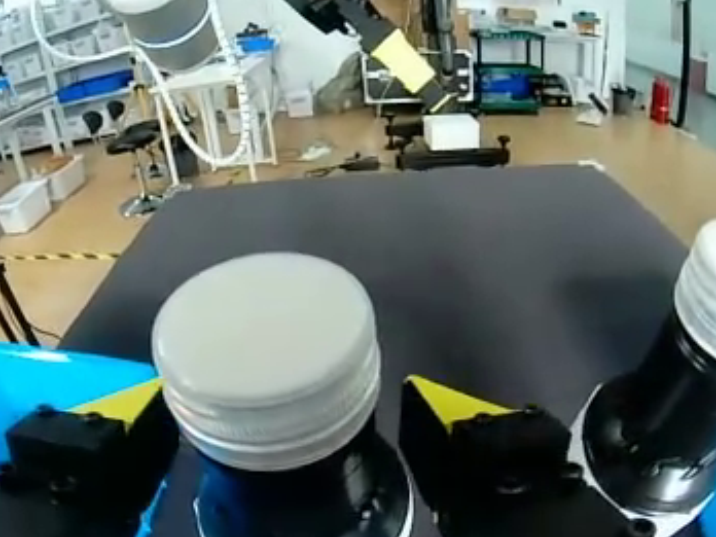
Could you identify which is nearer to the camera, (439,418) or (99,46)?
(439,418)

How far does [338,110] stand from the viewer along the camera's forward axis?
13.036 feet

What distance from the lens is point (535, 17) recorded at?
12.104 feet

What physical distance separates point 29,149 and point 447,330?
15.980ft

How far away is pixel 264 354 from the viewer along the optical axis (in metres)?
0.07

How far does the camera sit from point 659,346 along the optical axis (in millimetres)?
98

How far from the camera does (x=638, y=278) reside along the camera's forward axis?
1.252 feet

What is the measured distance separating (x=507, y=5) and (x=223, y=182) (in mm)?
3353

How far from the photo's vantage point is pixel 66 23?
10.054 feet

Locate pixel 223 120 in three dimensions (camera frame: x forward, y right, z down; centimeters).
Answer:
(317.9, -105.2, -116.8)

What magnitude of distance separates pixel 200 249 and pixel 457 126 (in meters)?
2.19

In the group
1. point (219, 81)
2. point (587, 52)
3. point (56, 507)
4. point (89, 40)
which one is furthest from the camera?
point (587, 52)

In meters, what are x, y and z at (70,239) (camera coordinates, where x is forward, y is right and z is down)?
(2.072, -1.611, -0.135)

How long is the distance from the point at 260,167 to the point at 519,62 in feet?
9.21

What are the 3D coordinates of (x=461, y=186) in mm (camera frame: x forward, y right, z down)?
(576, 143, -110)

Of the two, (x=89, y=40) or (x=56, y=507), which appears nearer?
(x=56, y=507)

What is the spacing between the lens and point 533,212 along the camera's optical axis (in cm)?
50.5

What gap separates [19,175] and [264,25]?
265.9 cm

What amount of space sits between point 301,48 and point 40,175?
2.65 m

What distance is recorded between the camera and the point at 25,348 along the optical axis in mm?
226

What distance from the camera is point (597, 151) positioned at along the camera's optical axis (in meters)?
2.79

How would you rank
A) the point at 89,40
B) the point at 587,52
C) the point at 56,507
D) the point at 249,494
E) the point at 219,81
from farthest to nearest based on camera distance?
the point at 587,52, the point at 89,40, the point at 219,81, the point at 249,494, the point at 56,507
